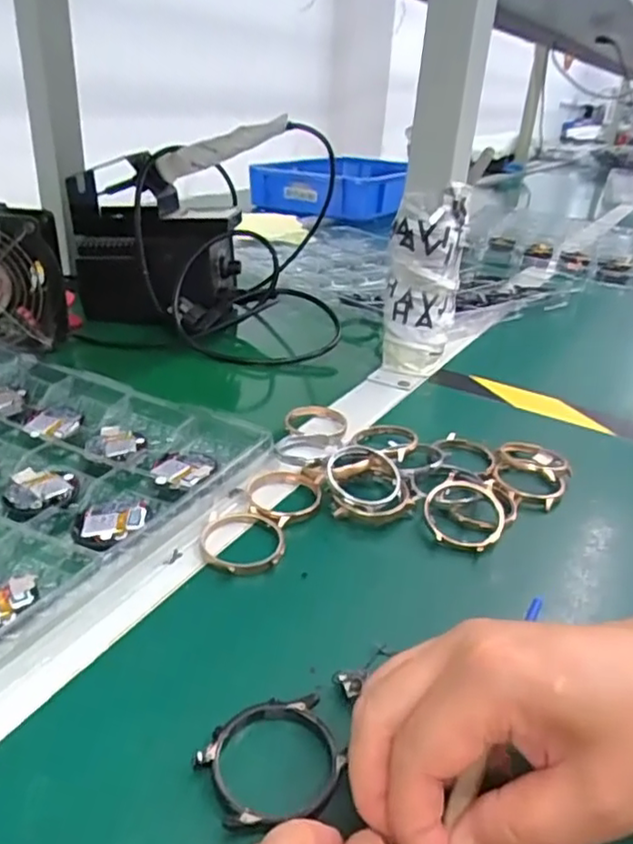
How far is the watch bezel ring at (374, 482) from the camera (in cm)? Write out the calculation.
Edge pixels: (327, 485), (406, 485)
Actual size: about 4.8 cm
Apparent size = 406 - 327 = 79 px
Focal length: about 640 px
Distance = focal length * actual size / apparent size = 640 * 4.8 / 79 = 38.9 cm
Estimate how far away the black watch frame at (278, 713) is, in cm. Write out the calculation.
Edge pixels: (215, 794), (334, 736)
Actual size: about 4.9 cm
Apparent size = sqrt((334 - 215)^2 + (794 - 736)^2) = 132 px
Distance = focal length * actual size / apparent size = 640 * 4.9 / 132 = 23.8 cm
